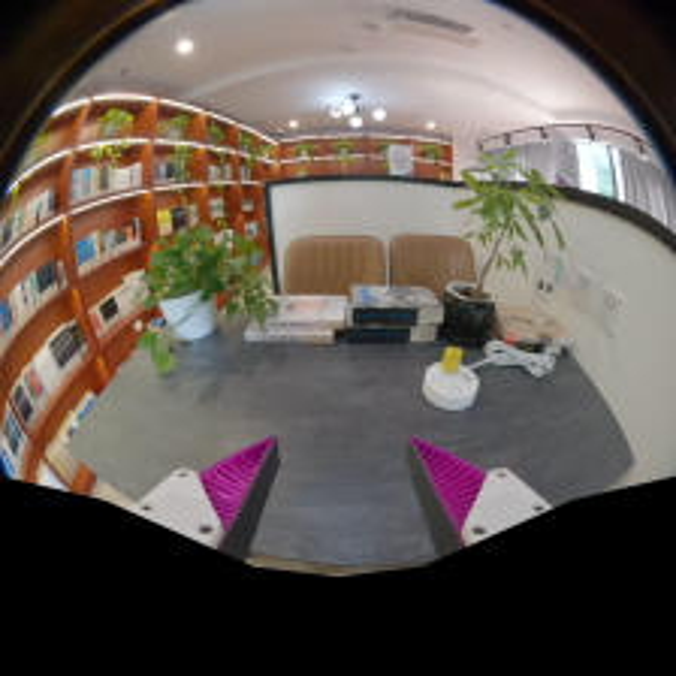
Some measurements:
How far back from the lens is point <327, 529>?
[A] 16.3 in [B] 9.6 in
B
Camera-to-point <411, 508> range?
[A] 2.6 in [B] 10.2 in [C] 5.2 in
B
Looking at this photo, what's the depth of point <559, 366>?
[A] 18.1 in [B] 11.5 in
A
